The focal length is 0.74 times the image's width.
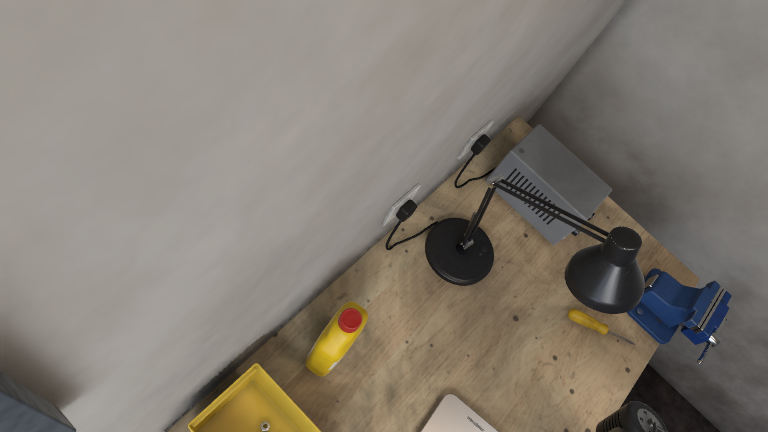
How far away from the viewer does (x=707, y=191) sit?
1745 mm

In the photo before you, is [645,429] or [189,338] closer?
[189,338]

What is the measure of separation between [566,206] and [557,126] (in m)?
0.759

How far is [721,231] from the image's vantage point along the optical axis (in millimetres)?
1794

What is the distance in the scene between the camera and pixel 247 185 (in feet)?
1.520

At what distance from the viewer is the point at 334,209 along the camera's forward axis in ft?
2.505

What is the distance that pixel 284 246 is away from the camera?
706mm

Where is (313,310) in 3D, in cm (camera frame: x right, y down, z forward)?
(-14.9, 19.9, 120.6)

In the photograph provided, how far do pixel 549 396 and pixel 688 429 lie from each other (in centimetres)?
144.9

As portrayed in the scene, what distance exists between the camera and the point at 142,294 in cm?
46.6

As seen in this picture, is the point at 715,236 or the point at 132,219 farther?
the point at 715,236

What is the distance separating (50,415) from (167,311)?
0.141 metres

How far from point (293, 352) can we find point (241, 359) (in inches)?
4.08

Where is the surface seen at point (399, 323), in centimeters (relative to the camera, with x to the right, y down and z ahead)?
(3.4, 23.3, 124.2)

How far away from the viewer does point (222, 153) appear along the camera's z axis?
15.20 inches

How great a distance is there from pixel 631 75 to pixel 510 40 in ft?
3.433

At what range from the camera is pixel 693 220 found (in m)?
1.839

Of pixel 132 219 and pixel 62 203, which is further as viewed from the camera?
pixel 132 219

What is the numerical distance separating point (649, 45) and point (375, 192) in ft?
3.692

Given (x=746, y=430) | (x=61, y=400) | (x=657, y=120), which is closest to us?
(x=61, y=400)

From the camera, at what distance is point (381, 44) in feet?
1.499

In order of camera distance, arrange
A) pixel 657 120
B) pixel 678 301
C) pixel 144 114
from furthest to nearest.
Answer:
pixel 657 120, pixel 678 301, pixel 144 114

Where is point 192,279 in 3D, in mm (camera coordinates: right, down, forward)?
(-179, 59, 534)
